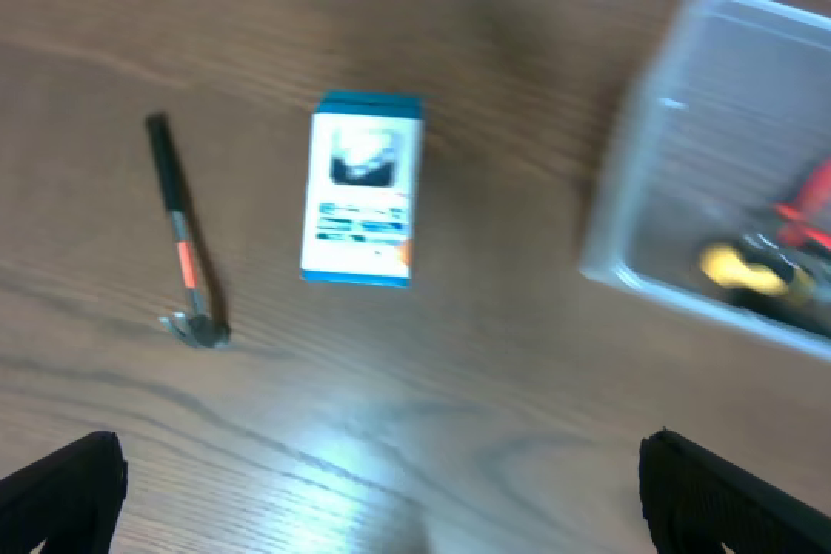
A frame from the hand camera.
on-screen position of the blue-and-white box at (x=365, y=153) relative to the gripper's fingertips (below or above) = above
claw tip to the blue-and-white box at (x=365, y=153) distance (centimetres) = 30
